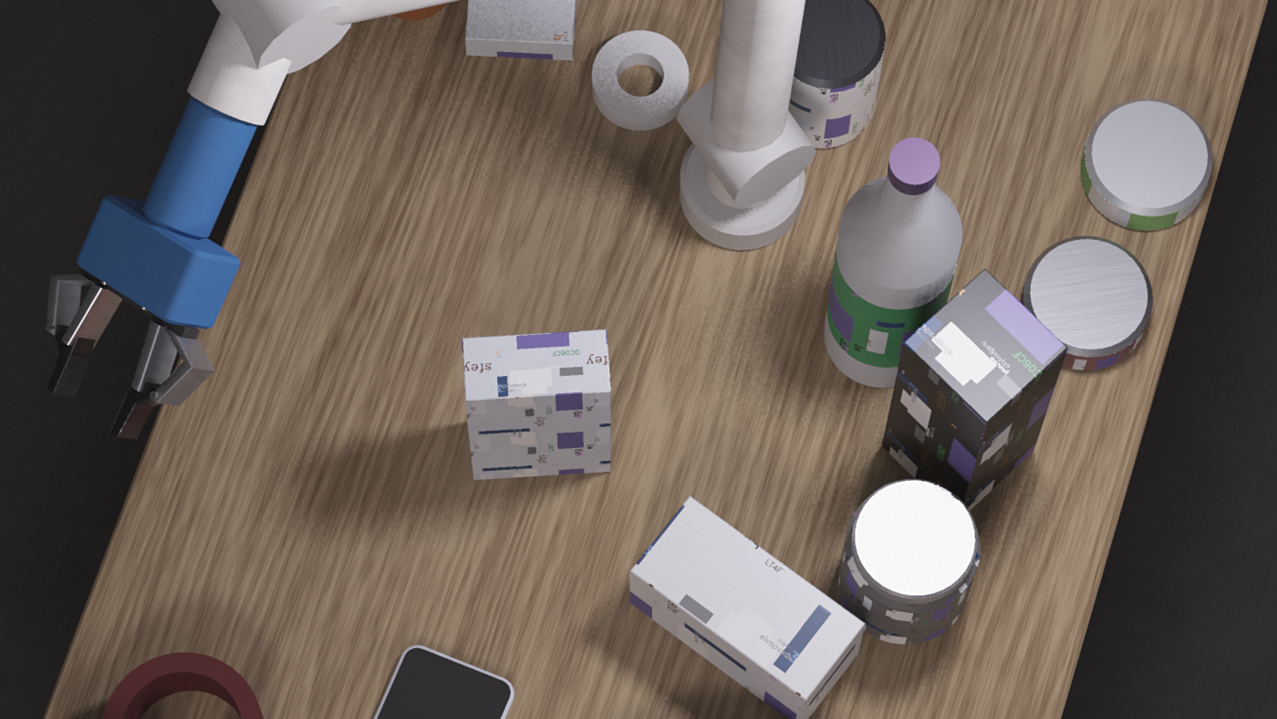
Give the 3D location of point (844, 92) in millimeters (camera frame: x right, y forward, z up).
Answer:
(134, 2520, 174)

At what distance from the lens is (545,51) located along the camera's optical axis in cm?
261.9

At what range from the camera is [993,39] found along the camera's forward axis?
2639 mm

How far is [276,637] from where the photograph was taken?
2496mm

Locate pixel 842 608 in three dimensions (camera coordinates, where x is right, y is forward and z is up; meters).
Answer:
(0.128, 2.428, -0.156)

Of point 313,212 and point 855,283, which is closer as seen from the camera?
point 855,283

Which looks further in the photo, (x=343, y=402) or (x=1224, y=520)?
(x=1224, y=520)

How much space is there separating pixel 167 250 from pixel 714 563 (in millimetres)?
439

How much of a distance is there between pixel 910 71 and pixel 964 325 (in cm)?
32.8

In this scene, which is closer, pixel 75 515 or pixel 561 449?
pixel 561 449

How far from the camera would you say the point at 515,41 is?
2.606 meters

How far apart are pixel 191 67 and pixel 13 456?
382mm

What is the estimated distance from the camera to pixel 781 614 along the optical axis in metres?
2.426

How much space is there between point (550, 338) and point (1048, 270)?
1.185ft

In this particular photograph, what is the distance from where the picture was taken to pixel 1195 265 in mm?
3324

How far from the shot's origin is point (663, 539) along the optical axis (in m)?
2.442

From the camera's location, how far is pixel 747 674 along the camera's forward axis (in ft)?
8.050
